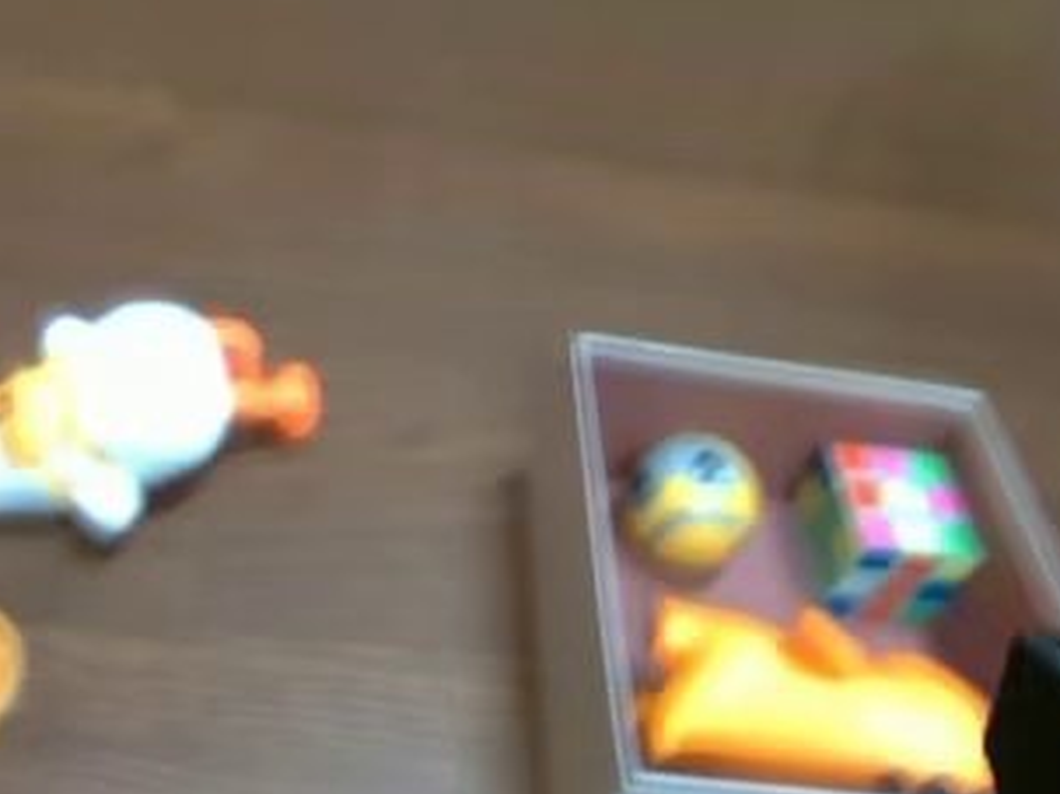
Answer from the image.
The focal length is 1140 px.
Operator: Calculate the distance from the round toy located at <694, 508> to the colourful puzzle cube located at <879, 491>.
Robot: Around 0.089 m.
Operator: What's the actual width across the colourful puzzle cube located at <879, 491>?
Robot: Around 0.068 m.
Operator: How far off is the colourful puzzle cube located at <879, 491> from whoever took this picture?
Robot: Around 0.505 m.
